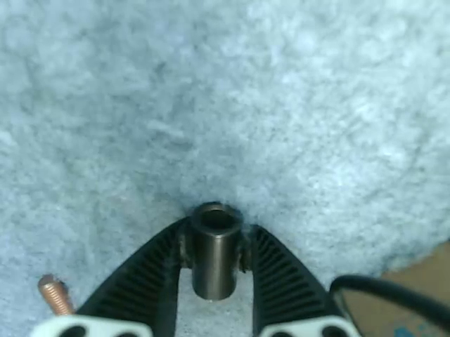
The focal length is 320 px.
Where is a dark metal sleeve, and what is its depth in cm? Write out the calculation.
Position in the image: (216, 222)
Endpoints: (193, 251), (238, 251)
Span in pixels = 238 - 193 = 45 px
True span ~ 1.6 cm
Depth = focal length * true span / span in pixels = 320 * 1.6 / 45 = 11.4 cm
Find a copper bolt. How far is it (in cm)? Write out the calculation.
Position in the image: (53, 291)
Endpoints: (46, 301), (66, 289)
Span in pixels = sqrt((66 - 46)**2 + (301 - 289)**2) = 23 px
True span ~ 1.1 cm
Depth = focal length * true span / span in pixels = 320 * 1.1 / 23 = 15.3 cm
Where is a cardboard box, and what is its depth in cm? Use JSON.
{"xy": [378, 319], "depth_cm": 10.9}
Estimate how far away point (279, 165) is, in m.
0.10
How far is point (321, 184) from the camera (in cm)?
10.4
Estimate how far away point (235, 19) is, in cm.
7.8
